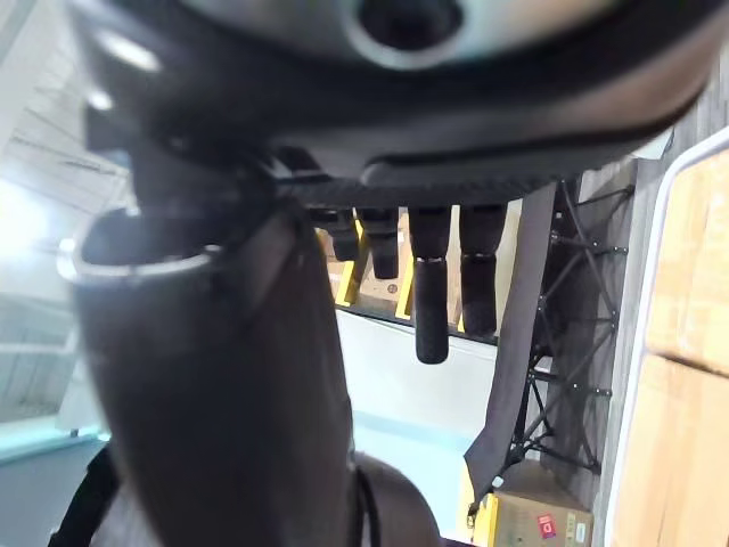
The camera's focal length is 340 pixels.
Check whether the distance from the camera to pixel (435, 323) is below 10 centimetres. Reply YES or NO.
NO
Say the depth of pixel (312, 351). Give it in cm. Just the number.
6.1
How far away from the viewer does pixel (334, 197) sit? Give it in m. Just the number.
0.074
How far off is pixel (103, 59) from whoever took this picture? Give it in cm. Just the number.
4.5
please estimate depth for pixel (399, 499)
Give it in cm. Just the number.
9.0
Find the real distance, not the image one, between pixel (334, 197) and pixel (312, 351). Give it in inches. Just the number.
1.3
